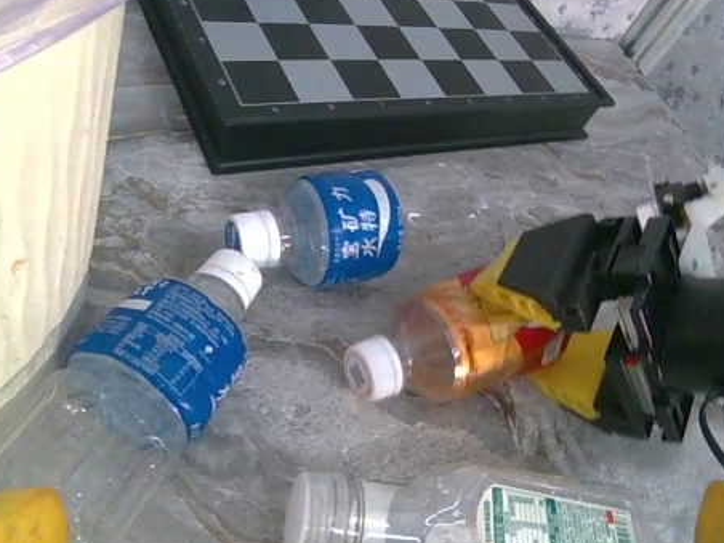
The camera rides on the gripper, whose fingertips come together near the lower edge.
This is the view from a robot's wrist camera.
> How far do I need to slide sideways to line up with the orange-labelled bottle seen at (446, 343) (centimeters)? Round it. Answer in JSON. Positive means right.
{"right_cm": 3}
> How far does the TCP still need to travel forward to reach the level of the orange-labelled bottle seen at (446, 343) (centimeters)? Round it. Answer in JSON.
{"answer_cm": 20}
